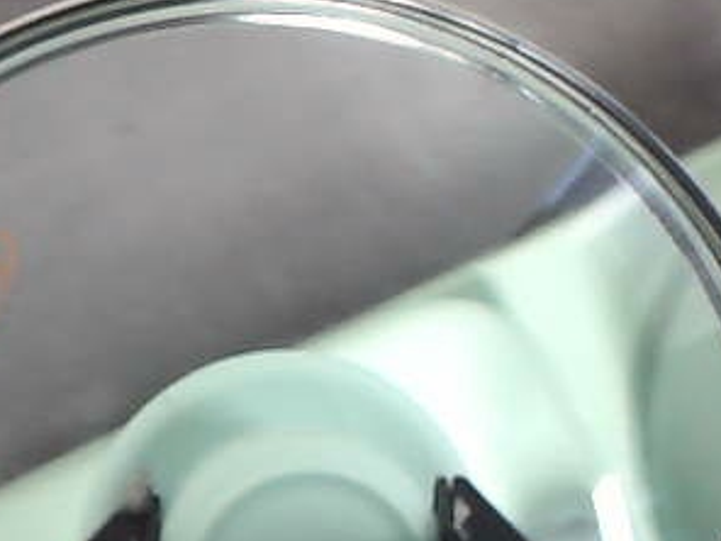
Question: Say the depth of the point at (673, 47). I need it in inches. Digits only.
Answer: 14.7

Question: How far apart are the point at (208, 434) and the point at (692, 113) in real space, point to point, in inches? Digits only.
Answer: 11.6

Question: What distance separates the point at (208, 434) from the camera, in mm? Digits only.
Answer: 115

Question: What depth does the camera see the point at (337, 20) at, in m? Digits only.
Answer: 0.158

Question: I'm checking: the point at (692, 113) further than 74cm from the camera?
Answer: no

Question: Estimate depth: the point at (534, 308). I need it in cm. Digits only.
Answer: 28.4

